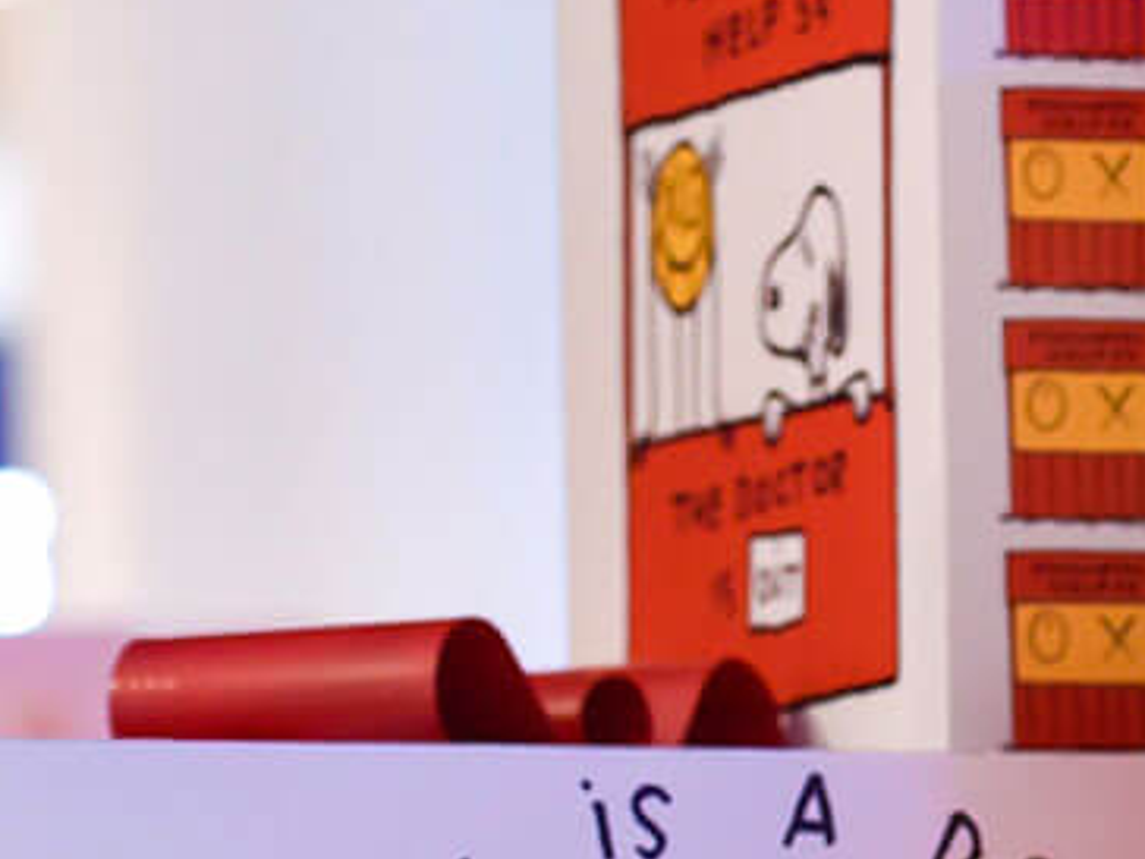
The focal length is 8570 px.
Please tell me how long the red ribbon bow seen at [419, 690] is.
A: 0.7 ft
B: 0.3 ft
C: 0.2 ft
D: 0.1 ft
A

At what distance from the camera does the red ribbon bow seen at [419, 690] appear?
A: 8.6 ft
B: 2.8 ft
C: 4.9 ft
A

